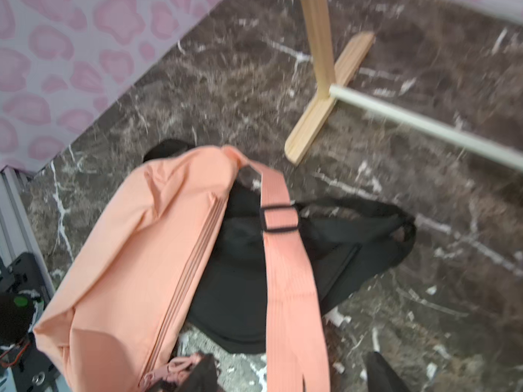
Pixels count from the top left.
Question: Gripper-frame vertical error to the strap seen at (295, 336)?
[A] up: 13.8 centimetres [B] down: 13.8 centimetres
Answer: B

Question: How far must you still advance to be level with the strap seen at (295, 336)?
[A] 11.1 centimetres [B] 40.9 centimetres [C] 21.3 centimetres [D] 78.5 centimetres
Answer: A

